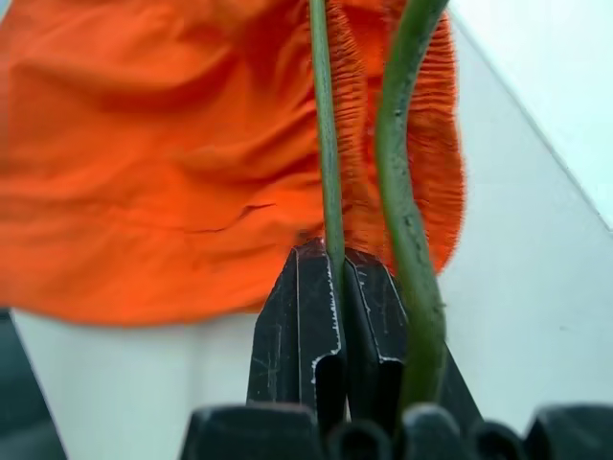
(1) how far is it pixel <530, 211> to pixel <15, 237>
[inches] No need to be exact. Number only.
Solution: 13
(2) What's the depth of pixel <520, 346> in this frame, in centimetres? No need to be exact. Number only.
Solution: 25
